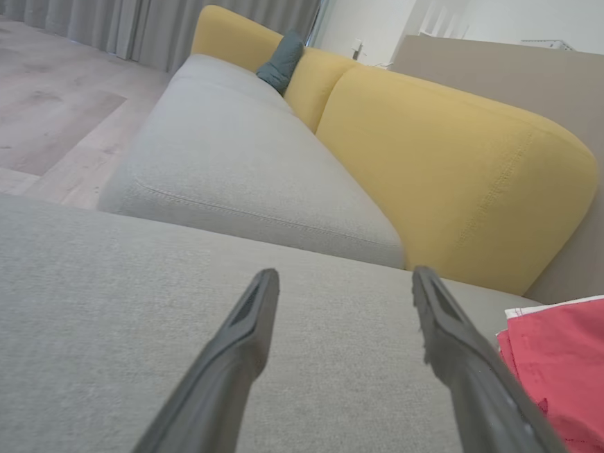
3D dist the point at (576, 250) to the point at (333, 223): 57.0 centimetres.
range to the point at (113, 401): 19.0 centimetres.
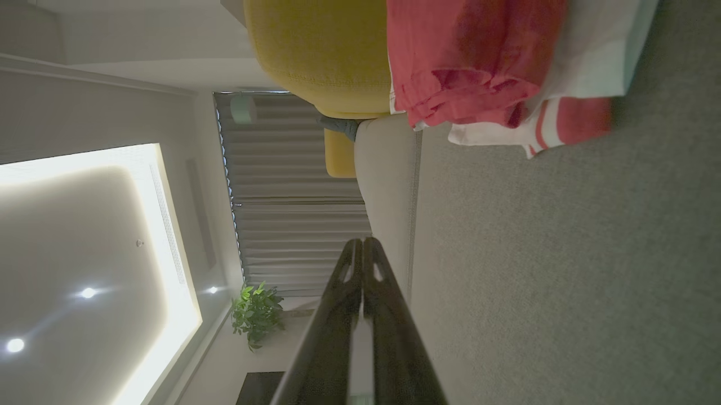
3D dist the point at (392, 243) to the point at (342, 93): 41.2 centimetres.
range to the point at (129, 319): 246.8 centimetres.
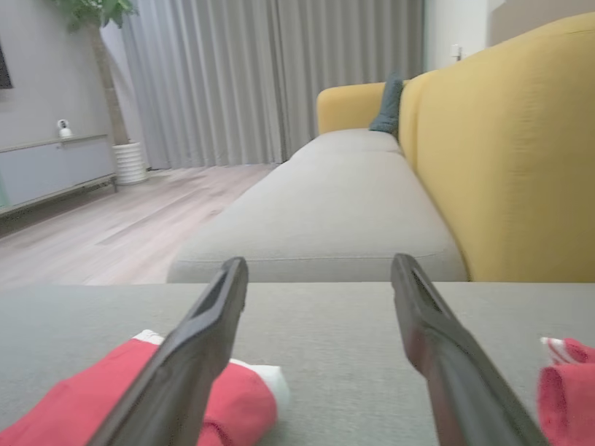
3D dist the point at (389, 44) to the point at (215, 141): 203.8 centimetres.
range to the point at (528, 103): 45.5 centimetres.
